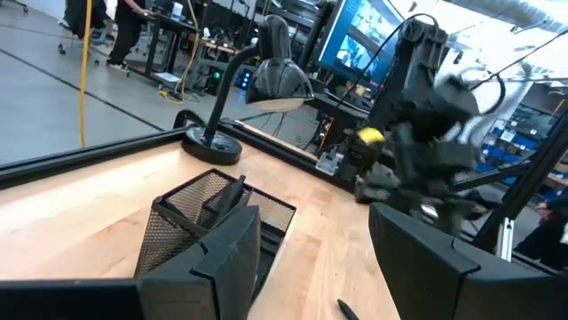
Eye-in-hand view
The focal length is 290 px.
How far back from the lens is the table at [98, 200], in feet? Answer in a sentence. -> The table at [98, 200] sits about 1.1 ft away.
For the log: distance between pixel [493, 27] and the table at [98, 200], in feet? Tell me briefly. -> Approximately 15.0 ft.
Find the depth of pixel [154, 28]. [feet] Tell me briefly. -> About 12.5 ft from the camera.
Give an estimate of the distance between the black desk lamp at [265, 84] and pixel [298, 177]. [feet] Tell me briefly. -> Estimated: 0.8 ft.
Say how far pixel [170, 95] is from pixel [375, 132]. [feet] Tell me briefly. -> Best guess: 12.5 ft.
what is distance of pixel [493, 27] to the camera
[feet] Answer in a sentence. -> Its depth is about 11.5 ft.
